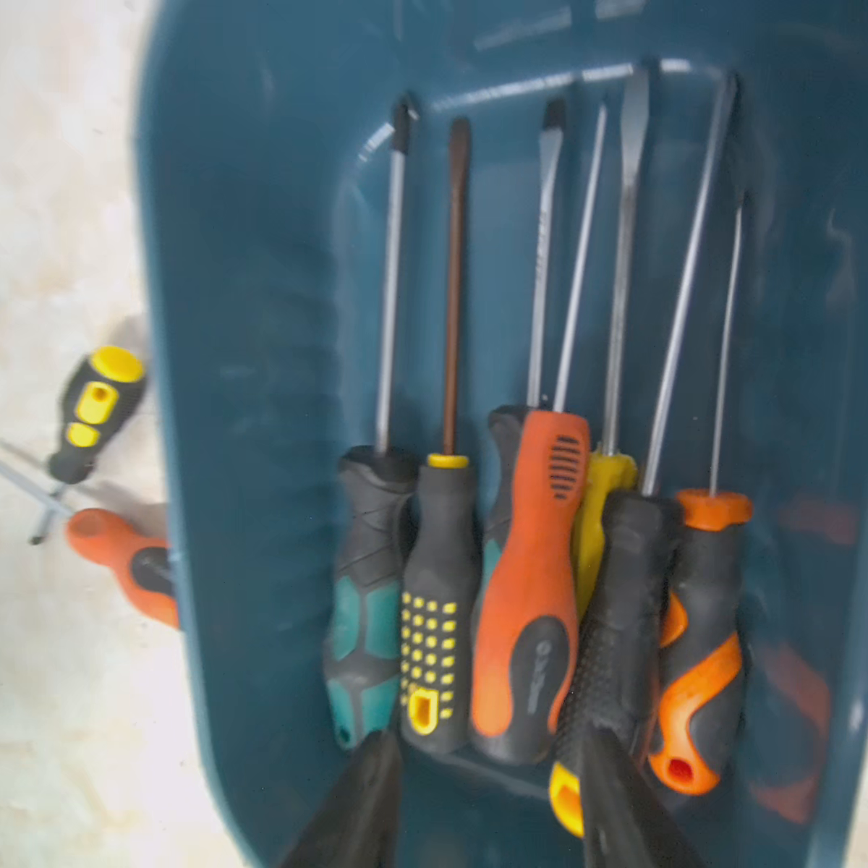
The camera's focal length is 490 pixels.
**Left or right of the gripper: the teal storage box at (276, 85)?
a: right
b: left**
b

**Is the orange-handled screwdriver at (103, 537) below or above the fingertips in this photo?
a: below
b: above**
b

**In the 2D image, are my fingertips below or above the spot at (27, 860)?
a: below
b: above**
b

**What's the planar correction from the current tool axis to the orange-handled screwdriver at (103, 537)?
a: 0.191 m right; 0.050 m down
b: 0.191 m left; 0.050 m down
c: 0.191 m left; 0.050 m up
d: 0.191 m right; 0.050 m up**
b

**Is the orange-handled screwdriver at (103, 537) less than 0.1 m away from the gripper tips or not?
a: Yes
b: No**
b

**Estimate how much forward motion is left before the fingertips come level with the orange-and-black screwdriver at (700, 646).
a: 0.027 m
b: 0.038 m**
b

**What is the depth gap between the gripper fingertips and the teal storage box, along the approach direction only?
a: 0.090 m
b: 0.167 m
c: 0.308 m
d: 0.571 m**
a

